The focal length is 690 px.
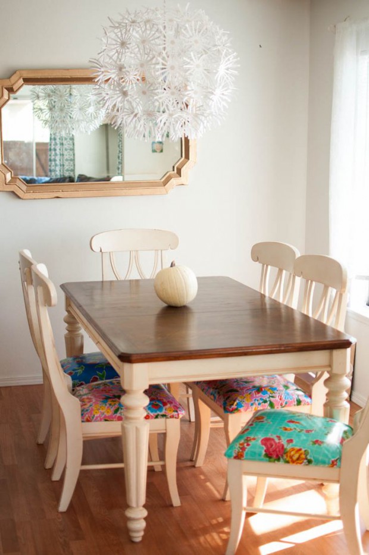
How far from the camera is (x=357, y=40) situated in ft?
12.3

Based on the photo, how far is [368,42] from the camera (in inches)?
145

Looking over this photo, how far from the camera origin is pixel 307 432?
7.20 ft

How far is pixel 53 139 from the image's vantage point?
163 inches

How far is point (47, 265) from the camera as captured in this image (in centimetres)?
424

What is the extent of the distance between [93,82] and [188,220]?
1031 mm

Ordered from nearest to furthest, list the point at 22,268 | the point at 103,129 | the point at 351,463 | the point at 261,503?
the point at 351,463 → the point at 261,503 → the point at 22,268 → the point at 103,129

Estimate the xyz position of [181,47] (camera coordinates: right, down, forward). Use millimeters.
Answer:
(-10, -846, 2551)

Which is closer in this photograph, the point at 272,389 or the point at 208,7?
the point at 272,389

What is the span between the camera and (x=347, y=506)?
2.11 meters

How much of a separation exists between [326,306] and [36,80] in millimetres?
2249

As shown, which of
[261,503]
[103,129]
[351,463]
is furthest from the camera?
[103,129]

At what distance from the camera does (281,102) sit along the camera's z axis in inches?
177

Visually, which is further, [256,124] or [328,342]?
[256,124]

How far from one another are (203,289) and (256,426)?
1.23 meters

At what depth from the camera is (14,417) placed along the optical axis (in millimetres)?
3713

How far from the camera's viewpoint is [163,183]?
4.31m

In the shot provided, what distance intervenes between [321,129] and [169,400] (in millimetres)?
2434

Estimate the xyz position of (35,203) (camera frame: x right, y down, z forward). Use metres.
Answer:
(-0.90, -0.45, 4.16)

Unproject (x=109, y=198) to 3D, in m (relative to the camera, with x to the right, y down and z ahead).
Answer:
(-0.46, -0.49, 4.28)

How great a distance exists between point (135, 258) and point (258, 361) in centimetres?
177

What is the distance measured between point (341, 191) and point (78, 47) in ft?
5.80

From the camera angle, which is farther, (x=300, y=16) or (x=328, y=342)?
(x=300, y=16)
